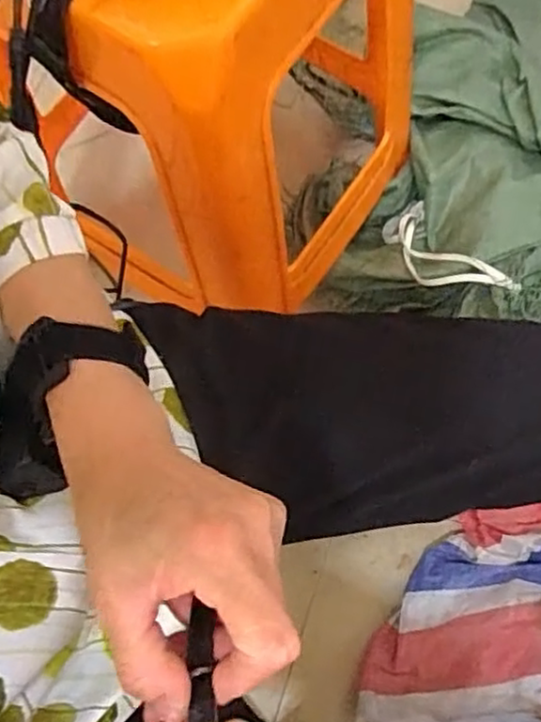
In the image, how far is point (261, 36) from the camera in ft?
1.550

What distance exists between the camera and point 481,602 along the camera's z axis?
737mm

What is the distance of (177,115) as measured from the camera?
0.495m

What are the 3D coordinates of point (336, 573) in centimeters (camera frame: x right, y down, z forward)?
(8.2, 25.8, 78.0)

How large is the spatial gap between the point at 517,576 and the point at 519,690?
12.9cm

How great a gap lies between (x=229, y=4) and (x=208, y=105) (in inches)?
2.42

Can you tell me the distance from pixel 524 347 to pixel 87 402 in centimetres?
25.7

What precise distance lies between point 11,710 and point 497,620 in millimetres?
589

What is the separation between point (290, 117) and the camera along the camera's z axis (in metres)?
0.984

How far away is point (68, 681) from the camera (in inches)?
14.69

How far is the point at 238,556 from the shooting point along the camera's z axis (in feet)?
0.779

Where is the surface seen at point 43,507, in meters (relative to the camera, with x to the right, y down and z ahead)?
(-0.113, 0.077, 0.342)

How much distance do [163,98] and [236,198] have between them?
0.345 ft

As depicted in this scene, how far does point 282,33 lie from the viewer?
483 millimetres

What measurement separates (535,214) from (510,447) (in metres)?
0.488

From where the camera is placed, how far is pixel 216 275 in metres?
0.668

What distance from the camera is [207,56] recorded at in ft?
1.527

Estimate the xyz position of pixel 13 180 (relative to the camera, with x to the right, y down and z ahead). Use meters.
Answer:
(-0.127, -0.087, 0.357)
